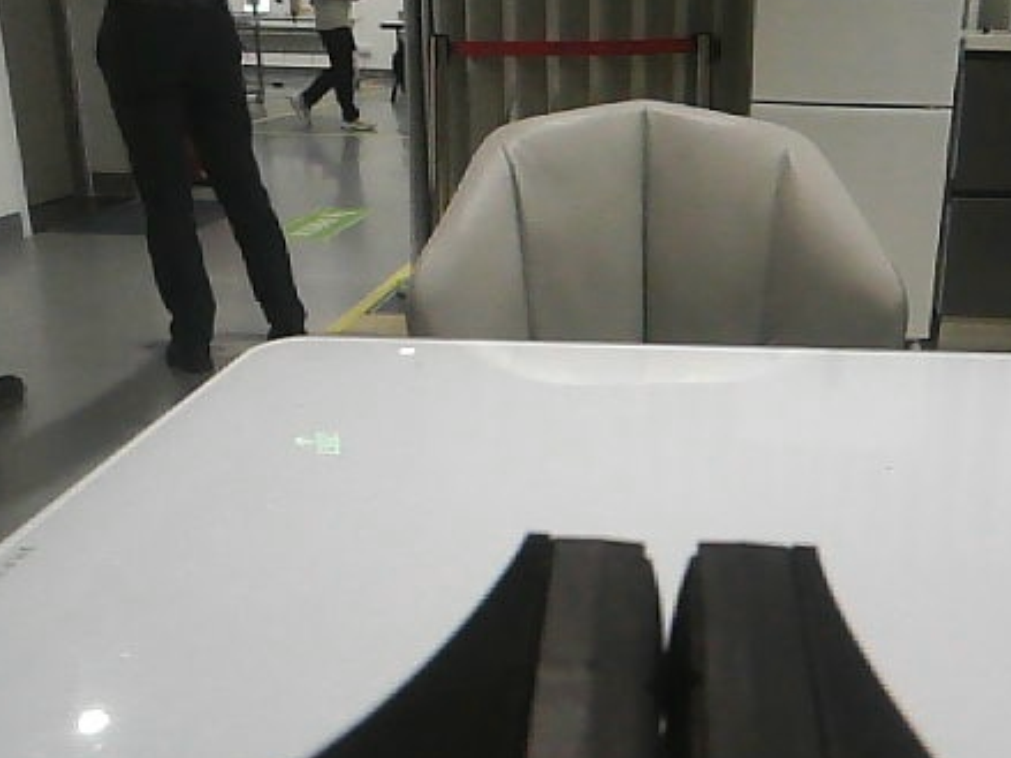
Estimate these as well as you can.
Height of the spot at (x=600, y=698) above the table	212 millimeters
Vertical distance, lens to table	263 millimeters
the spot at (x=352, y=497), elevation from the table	0 millimeters
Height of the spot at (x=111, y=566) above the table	0 millimeters
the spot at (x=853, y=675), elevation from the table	211 millimeters
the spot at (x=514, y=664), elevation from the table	213 millimeters
